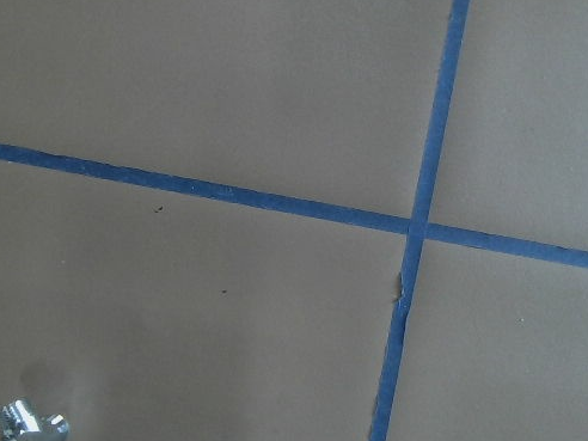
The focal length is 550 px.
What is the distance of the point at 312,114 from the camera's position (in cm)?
34.5

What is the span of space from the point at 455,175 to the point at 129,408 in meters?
0.25

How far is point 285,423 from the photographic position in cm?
33.6

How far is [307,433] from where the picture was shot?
0.34m

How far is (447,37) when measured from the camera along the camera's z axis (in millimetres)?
348

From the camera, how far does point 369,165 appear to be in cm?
34.4

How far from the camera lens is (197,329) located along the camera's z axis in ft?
1.11

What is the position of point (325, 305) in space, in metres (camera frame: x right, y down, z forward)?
(0.019, 0.052, 0.340)

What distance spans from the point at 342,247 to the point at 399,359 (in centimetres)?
7.7

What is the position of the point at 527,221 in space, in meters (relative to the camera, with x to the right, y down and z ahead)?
(0.143, 0.001, 0.343)

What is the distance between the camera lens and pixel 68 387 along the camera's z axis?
1.101 feet

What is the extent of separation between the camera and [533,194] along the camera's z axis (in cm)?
34.4

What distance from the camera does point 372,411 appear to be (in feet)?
1.10

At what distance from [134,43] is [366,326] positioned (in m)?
0.23

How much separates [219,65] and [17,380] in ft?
0.77

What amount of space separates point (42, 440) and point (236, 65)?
247 mm

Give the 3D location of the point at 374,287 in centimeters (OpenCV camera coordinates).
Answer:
(5.0, 4.1, 34.0)

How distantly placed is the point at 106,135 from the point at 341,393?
0.709 ft
